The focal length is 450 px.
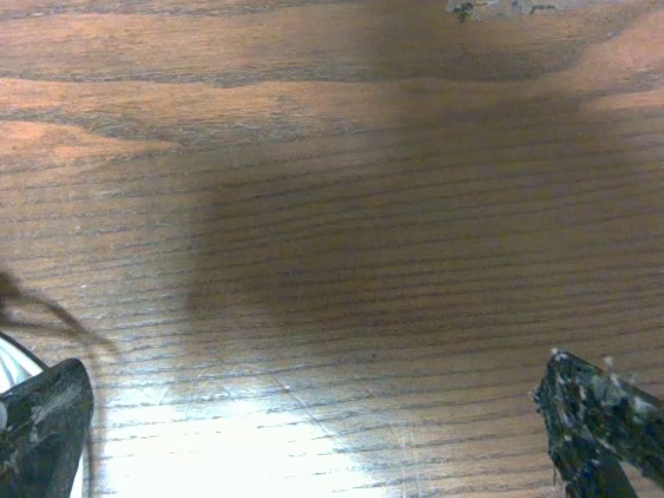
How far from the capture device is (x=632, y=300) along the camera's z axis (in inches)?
5.99

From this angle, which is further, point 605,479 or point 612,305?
point 612,305

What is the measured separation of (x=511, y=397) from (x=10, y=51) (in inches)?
8.12

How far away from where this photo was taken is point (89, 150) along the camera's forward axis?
0.483 ft

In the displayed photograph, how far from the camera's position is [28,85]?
148 millimetres

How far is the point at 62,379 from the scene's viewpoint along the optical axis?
81 millimetres

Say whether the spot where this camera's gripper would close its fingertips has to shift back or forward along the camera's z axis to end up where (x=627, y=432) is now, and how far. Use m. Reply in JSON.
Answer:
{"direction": "back", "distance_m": 0.022}

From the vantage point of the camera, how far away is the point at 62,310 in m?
0.141

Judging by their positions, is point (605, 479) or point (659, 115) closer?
point (605, 479)

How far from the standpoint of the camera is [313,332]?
14.5 centimetres

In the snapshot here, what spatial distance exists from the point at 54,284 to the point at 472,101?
15.3cm

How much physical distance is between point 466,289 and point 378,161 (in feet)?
0.169

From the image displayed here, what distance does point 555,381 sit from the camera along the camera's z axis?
0.093m

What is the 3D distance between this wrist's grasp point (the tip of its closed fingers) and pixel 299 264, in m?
0.060

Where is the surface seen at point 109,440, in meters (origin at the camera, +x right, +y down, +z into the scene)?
(-0.071, 0.061, 0.138)

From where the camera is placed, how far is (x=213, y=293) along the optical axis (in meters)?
0.145

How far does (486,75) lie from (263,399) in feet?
0.434

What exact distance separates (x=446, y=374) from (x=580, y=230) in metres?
0.066

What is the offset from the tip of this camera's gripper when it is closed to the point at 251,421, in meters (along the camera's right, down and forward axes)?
(-0.020, 0.020, 0.047)

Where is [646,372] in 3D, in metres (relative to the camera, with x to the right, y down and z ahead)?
(0.101, 0.040, 0.150)

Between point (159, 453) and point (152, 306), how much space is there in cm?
4.6

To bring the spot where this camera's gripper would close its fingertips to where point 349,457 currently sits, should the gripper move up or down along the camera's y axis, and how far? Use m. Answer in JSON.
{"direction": "down", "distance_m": 0.031}

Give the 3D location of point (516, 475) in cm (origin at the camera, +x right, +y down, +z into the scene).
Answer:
(5.8, 7.1, 14.4)

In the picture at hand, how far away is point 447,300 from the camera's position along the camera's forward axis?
0.149 metres
